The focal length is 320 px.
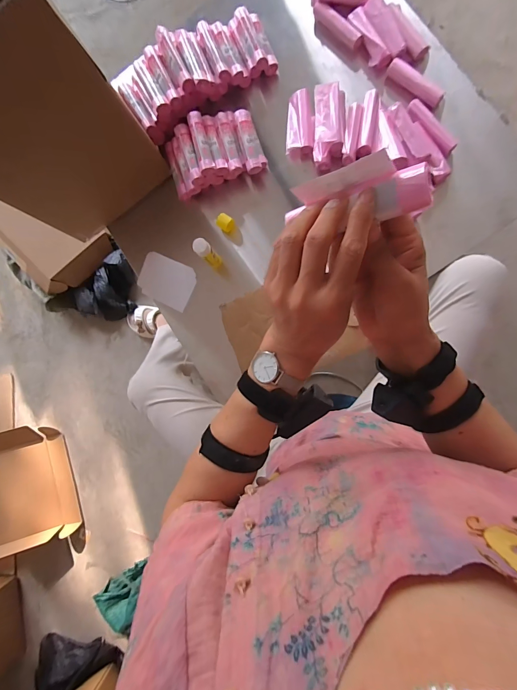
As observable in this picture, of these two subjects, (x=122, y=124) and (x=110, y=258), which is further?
(x=110, y=258)

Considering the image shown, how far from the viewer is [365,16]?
669 millimetres

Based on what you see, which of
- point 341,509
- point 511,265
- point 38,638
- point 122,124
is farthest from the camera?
point 38,638

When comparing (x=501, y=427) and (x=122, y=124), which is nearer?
(x=501, y=427)

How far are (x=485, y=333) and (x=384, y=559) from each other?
1294 millimetres

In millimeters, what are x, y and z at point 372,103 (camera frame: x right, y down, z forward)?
(236, -501, 665)

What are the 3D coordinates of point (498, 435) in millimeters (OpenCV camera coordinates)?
(254, 96, 340)

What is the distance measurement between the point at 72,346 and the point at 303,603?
138.3 centimetres

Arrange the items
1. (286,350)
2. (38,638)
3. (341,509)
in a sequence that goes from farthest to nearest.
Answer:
(38,638)
(286,350)
(341,509)

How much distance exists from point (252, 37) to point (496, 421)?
2.781 ft

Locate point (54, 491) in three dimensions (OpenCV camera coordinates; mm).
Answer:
(-845, 608, 1332)

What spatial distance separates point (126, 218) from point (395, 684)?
85.1 centimetres

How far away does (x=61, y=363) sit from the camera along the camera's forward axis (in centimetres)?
131.5

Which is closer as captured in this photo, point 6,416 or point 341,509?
point 341,509

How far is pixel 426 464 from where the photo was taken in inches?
11.53

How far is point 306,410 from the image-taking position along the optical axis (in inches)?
14.61

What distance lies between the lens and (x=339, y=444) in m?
0.429

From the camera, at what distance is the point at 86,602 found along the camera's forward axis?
1.301m

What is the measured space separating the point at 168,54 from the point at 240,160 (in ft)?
0.804

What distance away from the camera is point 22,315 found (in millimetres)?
1359

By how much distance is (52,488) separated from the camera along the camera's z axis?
133.4cm

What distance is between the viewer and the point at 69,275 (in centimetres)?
121.8

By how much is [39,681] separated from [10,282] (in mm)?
1578
